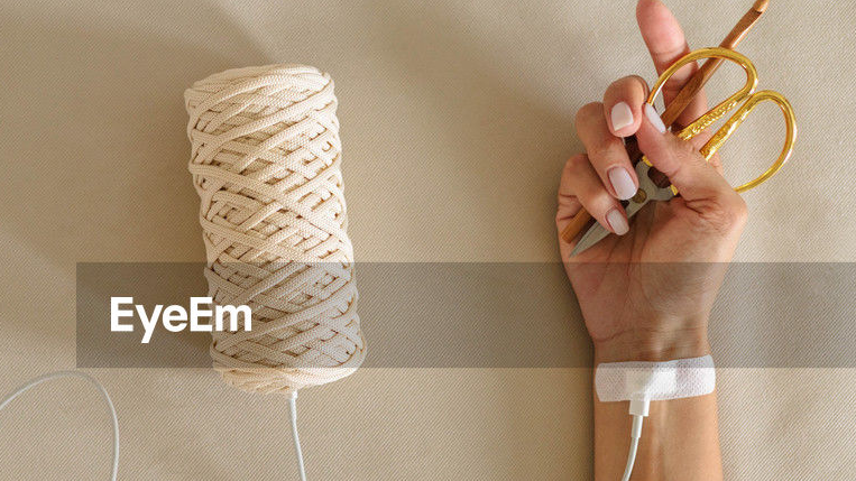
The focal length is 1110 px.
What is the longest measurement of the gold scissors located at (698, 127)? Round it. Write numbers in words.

Twelve centimetres.

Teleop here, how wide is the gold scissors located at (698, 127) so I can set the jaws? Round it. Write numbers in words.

Seven centimetres.

